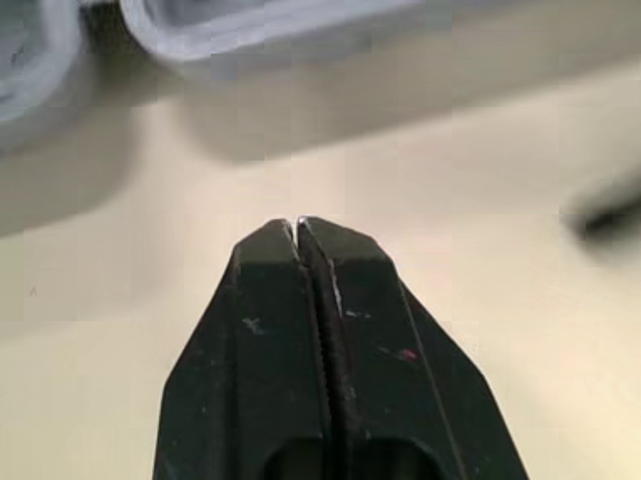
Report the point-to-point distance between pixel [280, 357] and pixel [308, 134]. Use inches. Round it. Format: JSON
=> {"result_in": 3}
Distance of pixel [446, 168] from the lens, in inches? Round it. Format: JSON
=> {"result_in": 5}
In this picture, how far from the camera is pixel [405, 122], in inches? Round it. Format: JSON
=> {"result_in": 5}
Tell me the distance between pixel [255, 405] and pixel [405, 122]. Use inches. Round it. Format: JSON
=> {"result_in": 3}
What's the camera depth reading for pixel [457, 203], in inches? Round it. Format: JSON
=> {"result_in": 5}
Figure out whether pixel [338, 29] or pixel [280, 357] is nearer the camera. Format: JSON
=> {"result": "pixel [280, 357]"}
